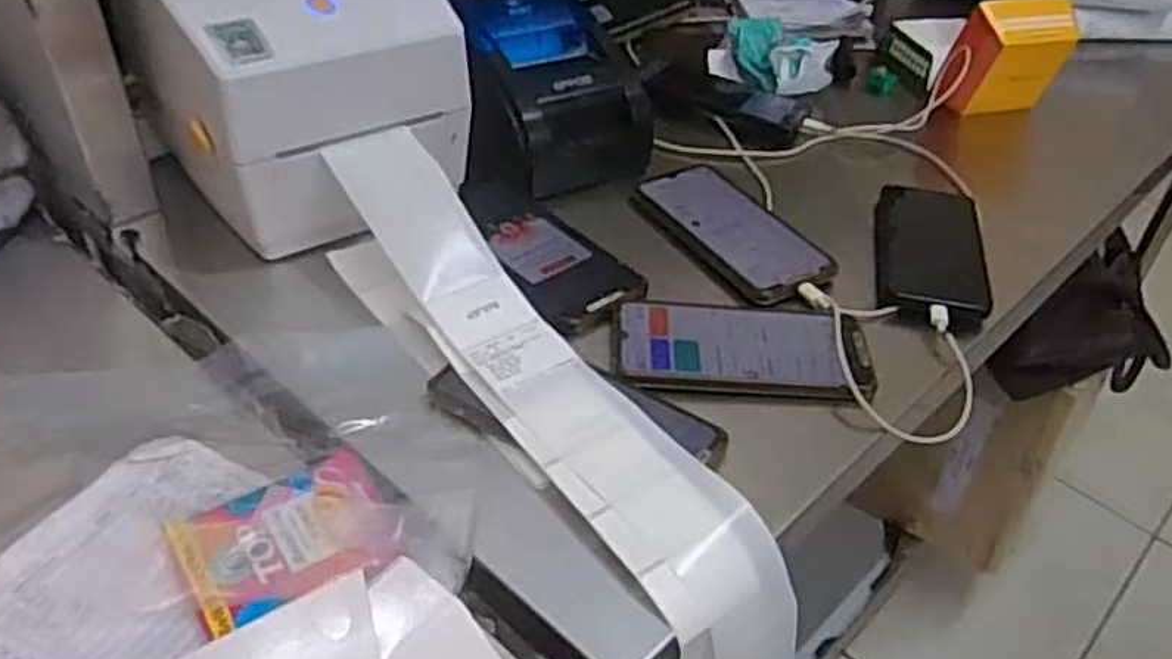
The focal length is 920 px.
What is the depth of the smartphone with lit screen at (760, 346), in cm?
61.8
